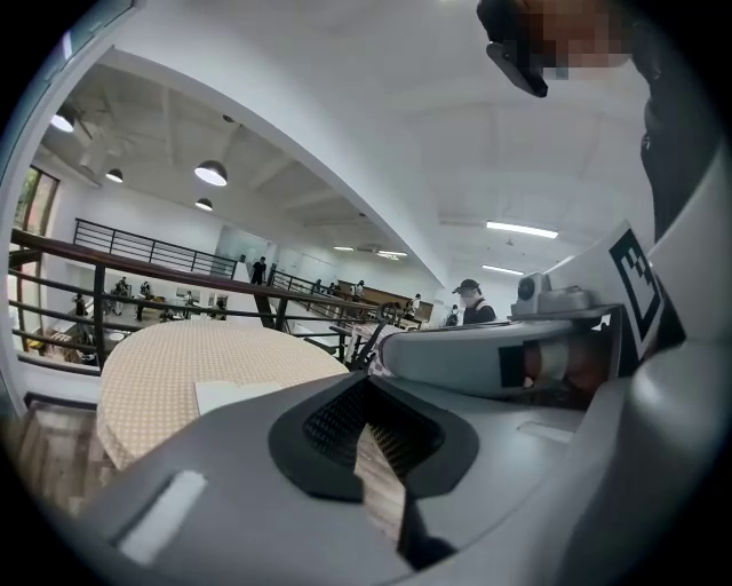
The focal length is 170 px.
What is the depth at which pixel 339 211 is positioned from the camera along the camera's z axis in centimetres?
578.6

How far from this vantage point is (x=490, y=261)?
5596mm

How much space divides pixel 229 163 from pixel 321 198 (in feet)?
11.079

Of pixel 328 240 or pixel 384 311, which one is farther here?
pixel 328 240

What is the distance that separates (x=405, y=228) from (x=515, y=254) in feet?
15.023

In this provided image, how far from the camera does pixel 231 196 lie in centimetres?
511.6

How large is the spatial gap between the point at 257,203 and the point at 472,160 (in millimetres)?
7499

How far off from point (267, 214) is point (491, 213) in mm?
8046

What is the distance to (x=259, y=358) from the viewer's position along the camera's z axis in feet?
2.262

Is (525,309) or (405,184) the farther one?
(405,184)

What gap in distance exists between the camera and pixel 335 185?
1.737 m

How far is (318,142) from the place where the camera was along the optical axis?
4.249 feet

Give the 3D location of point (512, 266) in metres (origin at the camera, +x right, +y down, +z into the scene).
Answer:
(5.424, -0.869, 5.217)

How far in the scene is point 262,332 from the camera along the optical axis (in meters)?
0.973

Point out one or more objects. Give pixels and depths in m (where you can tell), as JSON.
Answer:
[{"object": "notebook", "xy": [235, 396], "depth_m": 0.418}, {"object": "table", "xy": [159, 365]}, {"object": "dark railing", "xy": [136, 270]}]

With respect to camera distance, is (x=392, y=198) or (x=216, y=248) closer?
(x=392, y=198)

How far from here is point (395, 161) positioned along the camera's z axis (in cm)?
236.2

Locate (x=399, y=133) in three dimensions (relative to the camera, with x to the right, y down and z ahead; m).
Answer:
(0.551, -2.573, 2.232)
